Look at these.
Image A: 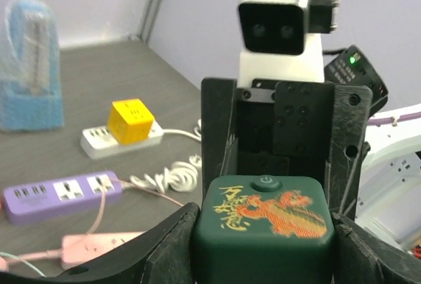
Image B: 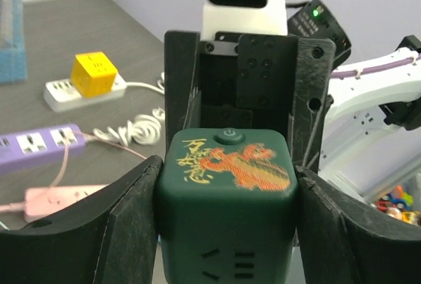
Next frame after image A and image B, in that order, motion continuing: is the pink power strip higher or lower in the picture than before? higher
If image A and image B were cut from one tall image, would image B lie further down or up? down
